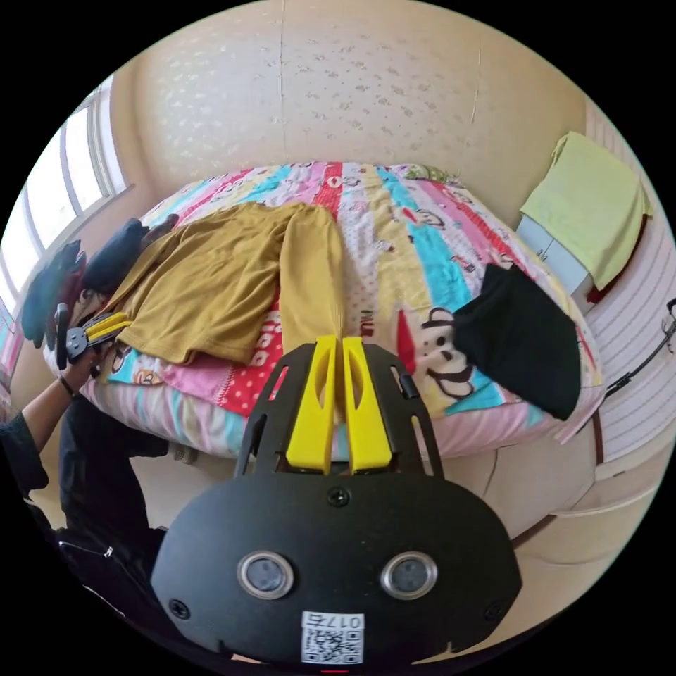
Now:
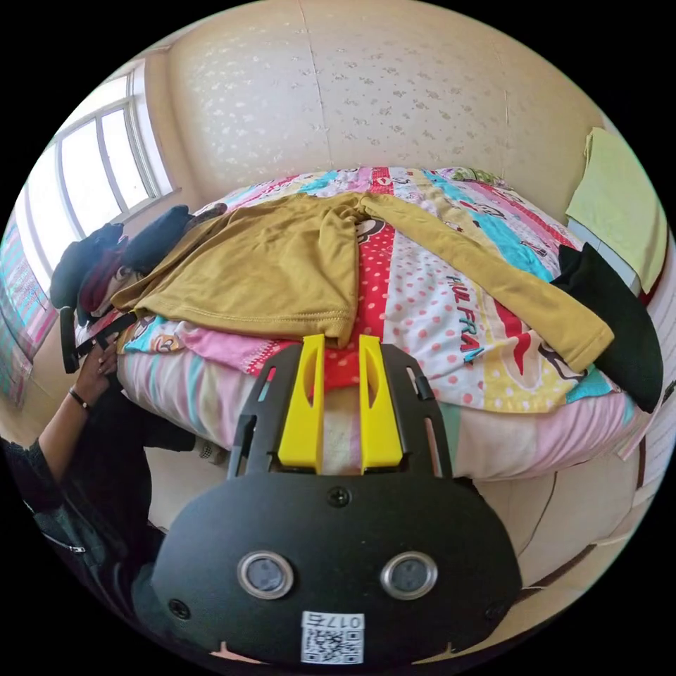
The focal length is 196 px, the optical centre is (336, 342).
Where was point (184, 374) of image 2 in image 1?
[168, 403]
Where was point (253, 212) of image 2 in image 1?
[204, 227]
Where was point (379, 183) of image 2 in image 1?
[329, 185]
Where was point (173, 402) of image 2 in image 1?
[161, 423]
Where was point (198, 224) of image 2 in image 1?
[152, 241]
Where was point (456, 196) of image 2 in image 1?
[402, 202]
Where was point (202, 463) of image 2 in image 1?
[178, 465]
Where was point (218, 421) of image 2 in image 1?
[198, 434]
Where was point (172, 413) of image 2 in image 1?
[160, 431]
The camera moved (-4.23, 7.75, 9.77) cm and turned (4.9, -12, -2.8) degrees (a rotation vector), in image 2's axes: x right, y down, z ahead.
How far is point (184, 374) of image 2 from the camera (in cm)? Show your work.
Match in image 1: (168, 403)
Lens distortion: too large to triangulate
Depth ≈ 22.1 cm
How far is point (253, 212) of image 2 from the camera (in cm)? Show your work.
Match in image 1: (204, 227)
Lens distortion: too large to triangulate
Depth ≈ 59.1 cm
